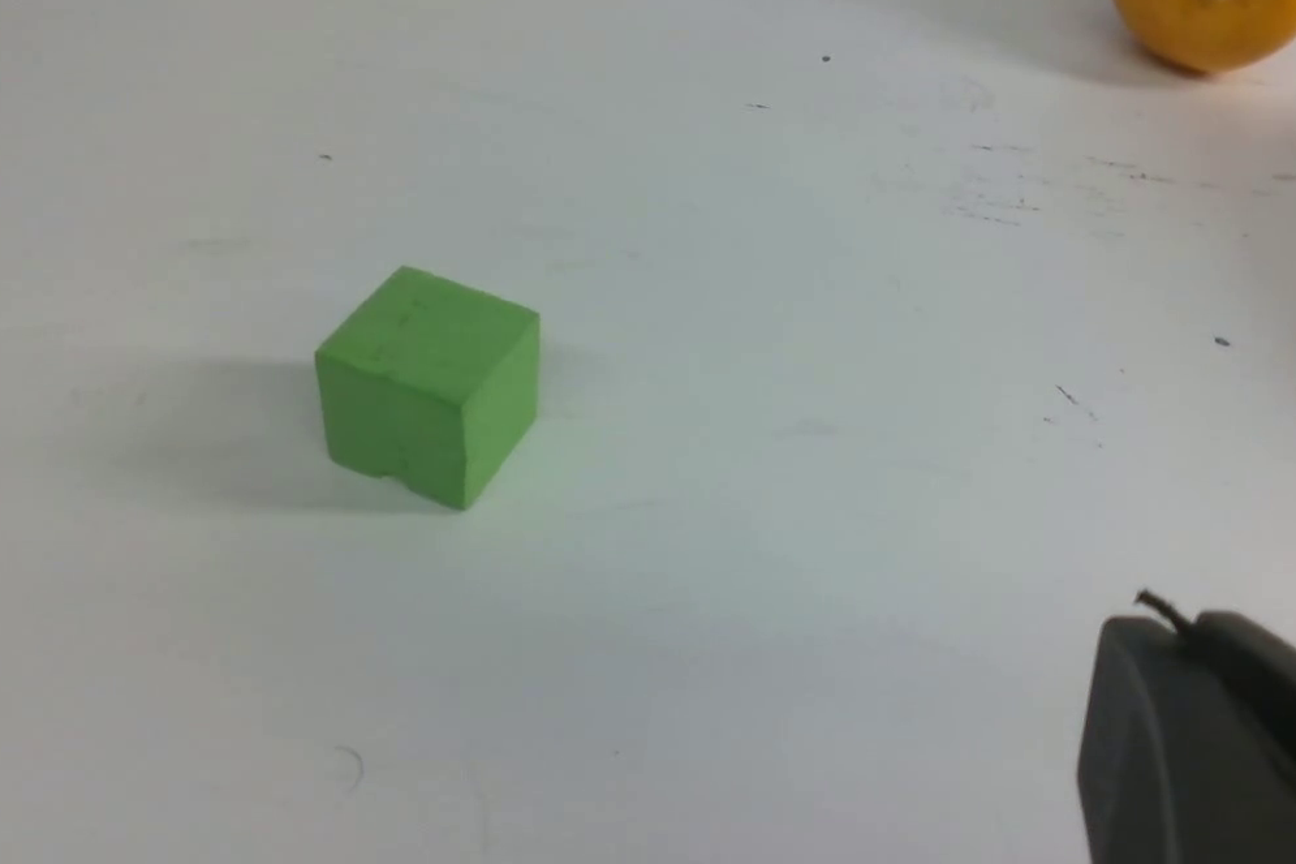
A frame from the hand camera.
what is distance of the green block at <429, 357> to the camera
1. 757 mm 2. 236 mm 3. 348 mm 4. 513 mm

2.

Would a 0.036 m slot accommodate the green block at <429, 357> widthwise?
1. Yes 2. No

2.

